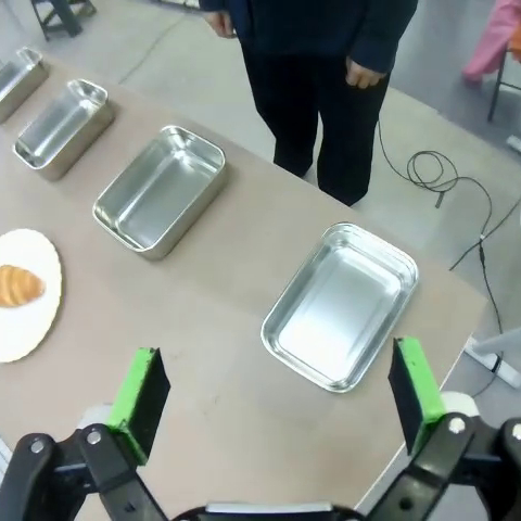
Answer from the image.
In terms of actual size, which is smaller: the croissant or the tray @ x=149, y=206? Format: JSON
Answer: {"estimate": "croissant"}
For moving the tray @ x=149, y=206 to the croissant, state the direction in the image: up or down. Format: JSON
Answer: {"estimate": "down"}
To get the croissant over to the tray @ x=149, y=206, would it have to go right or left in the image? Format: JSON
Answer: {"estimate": "right"}
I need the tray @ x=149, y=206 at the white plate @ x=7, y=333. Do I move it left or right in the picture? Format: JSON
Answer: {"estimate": "left"}
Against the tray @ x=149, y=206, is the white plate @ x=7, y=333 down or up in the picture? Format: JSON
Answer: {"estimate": "down"}
